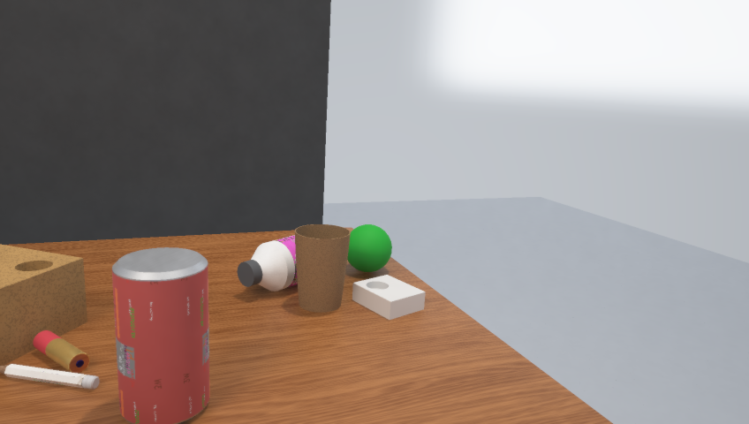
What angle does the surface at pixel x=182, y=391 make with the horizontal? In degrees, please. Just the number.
90
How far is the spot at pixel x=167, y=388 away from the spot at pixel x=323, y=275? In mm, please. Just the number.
239
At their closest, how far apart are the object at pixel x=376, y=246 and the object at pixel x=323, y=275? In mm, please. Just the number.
75
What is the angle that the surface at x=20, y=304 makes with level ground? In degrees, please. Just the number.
90
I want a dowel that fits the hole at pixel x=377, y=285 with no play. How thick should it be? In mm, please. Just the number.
27
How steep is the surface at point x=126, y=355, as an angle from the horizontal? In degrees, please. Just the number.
90
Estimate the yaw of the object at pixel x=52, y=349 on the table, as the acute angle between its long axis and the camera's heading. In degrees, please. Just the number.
55
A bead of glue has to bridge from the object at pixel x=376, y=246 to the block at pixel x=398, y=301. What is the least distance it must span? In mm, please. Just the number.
44
